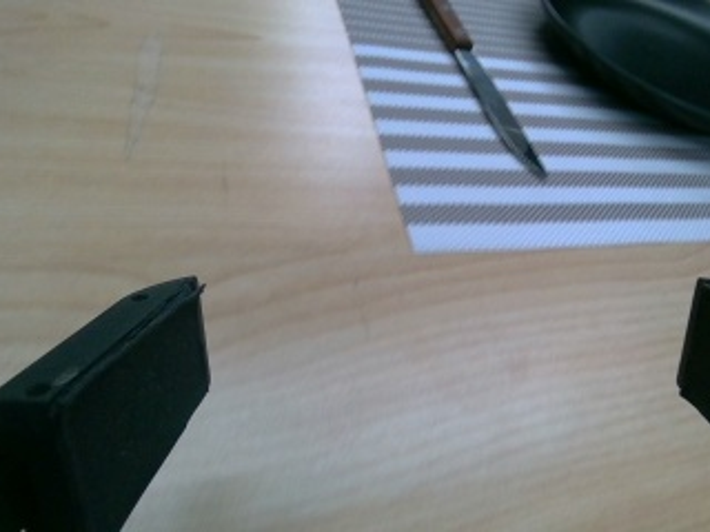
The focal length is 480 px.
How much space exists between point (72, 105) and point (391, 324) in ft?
0.522

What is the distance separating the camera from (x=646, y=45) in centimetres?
33.7

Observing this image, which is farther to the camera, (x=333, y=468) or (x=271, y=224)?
(x=271, y=224)

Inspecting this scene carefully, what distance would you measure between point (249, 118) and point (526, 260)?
0.447 ft

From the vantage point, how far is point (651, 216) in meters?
0.226

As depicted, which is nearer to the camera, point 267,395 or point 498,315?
point 267,395

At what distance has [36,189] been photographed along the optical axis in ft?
0.583

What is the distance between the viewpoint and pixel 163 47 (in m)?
0.242

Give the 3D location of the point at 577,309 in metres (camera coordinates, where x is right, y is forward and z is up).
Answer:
(0.088, 0.183, -0.017)

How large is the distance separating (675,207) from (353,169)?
168 mm

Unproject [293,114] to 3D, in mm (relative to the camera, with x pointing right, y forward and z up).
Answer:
(-28, 228, 71)

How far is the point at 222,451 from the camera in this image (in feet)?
0.440

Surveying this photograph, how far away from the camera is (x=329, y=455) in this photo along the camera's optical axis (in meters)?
0.137

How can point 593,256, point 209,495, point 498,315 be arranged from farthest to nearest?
point 593,256, point 498,315, point 209,495

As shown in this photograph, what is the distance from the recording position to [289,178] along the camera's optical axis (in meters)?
0.201

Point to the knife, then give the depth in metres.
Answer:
[489, 94], 0.266 metres

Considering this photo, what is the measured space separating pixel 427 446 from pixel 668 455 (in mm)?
84

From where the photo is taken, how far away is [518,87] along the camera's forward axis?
0.279 m
